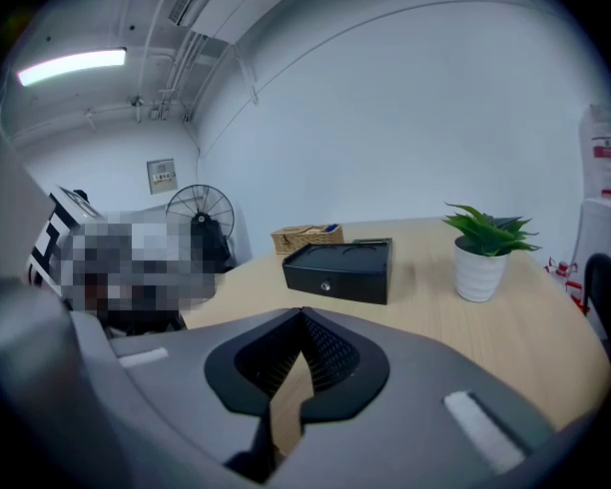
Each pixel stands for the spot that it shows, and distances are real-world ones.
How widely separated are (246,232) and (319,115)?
146.4 centimetres

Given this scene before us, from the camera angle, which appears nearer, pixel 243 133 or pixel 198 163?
pixel 243 133

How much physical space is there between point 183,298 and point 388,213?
0.979 meters

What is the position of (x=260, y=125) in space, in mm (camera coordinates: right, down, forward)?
(-423, -1105, 1134)

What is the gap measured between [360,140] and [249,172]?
1143mm

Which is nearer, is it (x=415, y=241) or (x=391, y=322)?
(x=391, y=322)

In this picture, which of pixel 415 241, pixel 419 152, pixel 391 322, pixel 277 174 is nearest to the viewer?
pixel 391 322

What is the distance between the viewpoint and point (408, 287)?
0.277 m

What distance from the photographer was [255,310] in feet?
1.072

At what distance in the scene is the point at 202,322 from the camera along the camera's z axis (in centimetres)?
29.9

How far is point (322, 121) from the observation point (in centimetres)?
83.3

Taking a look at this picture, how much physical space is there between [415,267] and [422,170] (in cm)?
65.3

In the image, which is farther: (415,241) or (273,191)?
(273,191)

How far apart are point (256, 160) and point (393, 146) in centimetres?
119.8

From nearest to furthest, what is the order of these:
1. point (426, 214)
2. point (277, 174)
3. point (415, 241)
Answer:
point (415, 241)
point (426, 214)
point (277, 174)

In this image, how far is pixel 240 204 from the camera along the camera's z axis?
5.510 feet

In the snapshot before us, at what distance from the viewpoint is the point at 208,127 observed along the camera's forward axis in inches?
64.05

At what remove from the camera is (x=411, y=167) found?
0.665m

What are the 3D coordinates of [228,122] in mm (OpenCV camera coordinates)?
(-928, -1452, 1361)

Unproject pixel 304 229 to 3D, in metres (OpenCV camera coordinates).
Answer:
(-0.006, -0.065, 0.629)

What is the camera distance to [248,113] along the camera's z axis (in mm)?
1165

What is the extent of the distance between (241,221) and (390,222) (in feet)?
5.355

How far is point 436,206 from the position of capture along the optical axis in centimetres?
65.8
